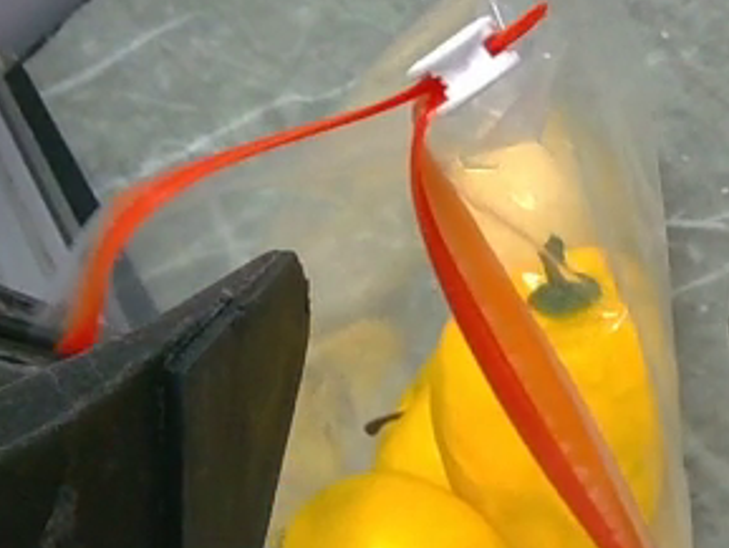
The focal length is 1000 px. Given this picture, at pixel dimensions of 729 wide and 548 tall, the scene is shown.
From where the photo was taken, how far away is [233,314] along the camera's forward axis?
126 millimetres

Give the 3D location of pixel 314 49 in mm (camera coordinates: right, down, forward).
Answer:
(-26, -116, 515)

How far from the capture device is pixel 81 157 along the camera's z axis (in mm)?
578

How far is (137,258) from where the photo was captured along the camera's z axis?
1.780 ft

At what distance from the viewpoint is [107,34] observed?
0.592 metres

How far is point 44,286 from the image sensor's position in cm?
56.5

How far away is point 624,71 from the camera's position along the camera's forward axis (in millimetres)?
423

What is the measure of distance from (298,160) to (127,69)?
136 millimetres

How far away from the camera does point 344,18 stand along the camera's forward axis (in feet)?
1.672

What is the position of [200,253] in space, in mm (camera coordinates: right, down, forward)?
(-79, -11, 519)

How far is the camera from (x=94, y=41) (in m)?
0.595

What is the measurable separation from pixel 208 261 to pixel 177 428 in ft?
1.355

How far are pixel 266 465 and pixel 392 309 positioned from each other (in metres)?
0.318

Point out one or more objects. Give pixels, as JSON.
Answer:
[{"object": "white slider", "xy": [467, 61]}, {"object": "zipper", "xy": [515, 316]}]
